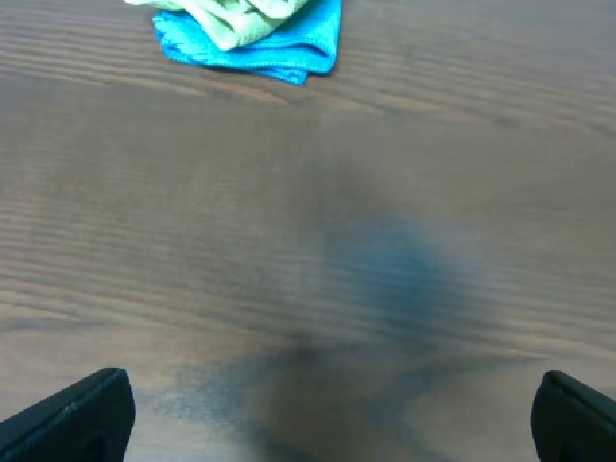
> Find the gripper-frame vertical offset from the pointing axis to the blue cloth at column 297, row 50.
5.4 cm up.
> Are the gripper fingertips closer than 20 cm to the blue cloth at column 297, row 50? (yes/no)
No.
